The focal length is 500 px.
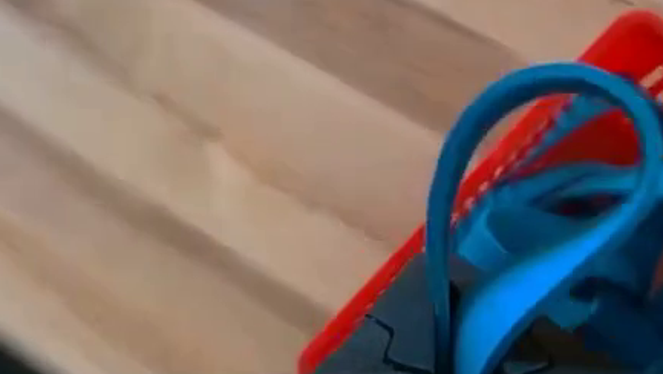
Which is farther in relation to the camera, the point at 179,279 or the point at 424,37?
the point at 179,279

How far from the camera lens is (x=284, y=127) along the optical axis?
223 mm

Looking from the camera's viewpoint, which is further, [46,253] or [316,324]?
[46,253]

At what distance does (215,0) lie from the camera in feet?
0.763

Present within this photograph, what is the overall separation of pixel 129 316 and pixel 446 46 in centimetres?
19.0

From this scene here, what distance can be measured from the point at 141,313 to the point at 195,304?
2.8cm

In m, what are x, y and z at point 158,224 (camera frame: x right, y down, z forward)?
(-0.078, 0.017, 0.240)

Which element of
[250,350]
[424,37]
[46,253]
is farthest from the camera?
[46,253]

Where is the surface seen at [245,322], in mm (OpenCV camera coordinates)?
(-37, 61, 228)

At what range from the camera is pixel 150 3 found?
0.242 m

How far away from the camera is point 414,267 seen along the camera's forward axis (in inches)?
3.73

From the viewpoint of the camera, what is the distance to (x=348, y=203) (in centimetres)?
21.5

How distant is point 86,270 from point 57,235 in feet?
0.075

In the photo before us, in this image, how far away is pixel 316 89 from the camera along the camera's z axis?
0.219 meters

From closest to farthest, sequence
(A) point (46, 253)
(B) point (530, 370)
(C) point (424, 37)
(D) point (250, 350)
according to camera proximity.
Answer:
1. (B) point (530, 370)
2. (C) point (424, 37)
3. (D) point (250, 350)
4. (A) point (46, 253)

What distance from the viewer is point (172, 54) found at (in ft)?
0.782

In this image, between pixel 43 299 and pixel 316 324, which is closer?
pixel 316 324

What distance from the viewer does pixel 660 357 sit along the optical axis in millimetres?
143

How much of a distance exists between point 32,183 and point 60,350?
81 millimetres

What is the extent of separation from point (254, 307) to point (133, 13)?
148mm

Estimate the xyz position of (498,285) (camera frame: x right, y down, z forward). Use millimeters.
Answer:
(27, 16, 78)

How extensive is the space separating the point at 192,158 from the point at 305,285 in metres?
0.078

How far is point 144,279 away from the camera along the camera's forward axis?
0.796ft
